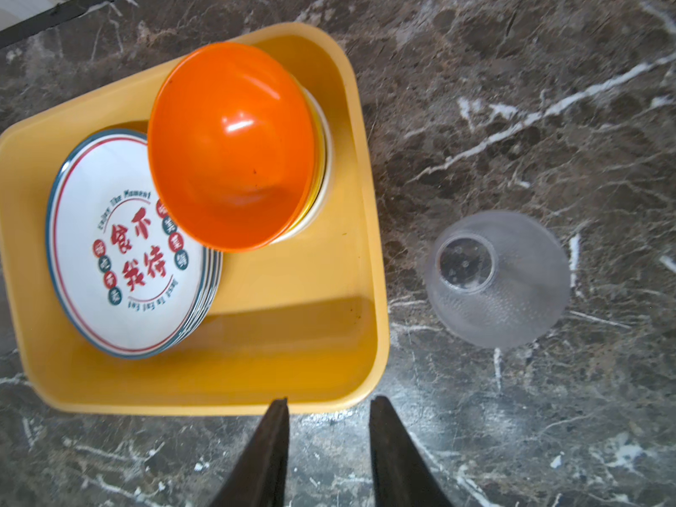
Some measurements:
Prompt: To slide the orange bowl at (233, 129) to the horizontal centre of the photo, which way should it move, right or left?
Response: Right

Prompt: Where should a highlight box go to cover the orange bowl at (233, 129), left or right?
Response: Left

